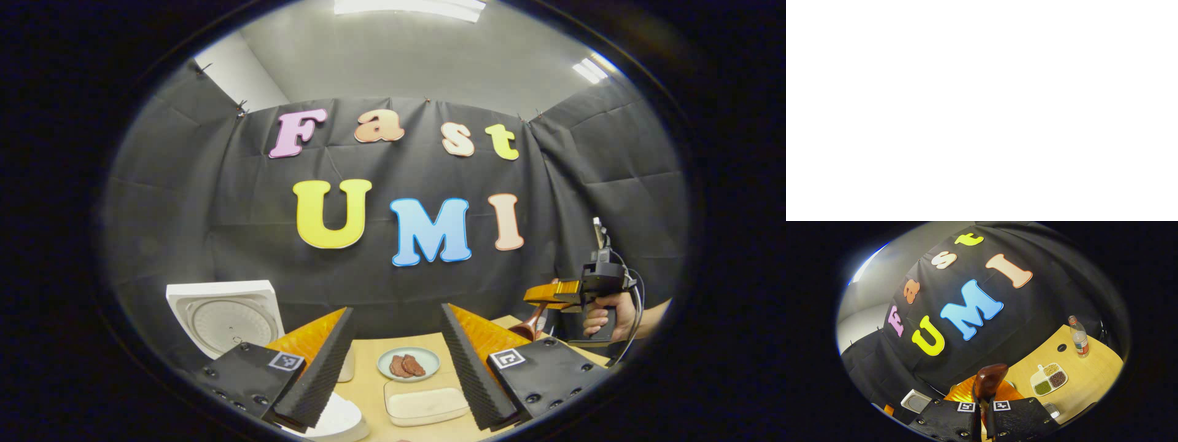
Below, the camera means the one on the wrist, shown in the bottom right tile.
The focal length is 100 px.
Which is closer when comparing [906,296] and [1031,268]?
[1031,268]

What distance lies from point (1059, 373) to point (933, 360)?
902 mm

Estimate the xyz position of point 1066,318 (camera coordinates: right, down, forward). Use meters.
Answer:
(0.561, -0.114, 0.471)

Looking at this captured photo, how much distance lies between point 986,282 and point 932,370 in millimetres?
936

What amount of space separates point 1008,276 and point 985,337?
453mm

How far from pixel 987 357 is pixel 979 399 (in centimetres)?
58.5

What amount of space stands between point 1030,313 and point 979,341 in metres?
0.379

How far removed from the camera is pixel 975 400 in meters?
0.075

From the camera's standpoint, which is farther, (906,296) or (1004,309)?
(906,296)

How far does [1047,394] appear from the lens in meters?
0.256

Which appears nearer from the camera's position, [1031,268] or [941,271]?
[1031,268]

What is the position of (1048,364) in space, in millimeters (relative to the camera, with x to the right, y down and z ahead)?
(326, 170, 383)

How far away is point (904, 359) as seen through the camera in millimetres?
844

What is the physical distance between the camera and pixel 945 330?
0.666m

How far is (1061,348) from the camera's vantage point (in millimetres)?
382

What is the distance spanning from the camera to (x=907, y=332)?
745 millimetres

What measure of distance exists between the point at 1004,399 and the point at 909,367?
4.021ft

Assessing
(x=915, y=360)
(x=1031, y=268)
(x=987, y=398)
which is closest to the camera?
(x=987, y=398)

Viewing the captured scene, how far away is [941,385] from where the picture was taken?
2.680 feet

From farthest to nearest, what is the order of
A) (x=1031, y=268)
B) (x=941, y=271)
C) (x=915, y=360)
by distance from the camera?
(x=915, y=360) > (x=941, y=271) > (x=1031, y=268)

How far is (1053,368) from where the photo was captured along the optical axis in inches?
13.27

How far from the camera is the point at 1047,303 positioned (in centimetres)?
48.1

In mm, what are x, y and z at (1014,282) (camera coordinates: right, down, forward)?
(183, -338, 487)
